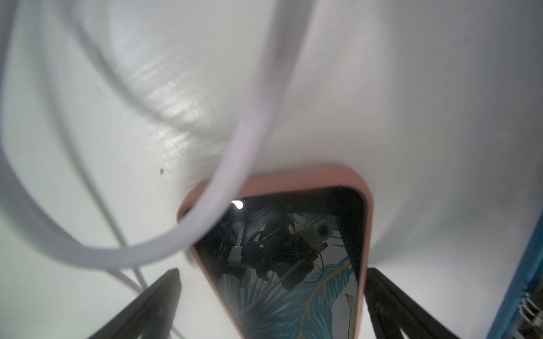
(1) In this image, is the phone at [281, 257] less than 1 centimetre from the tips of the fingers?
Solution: Nope.
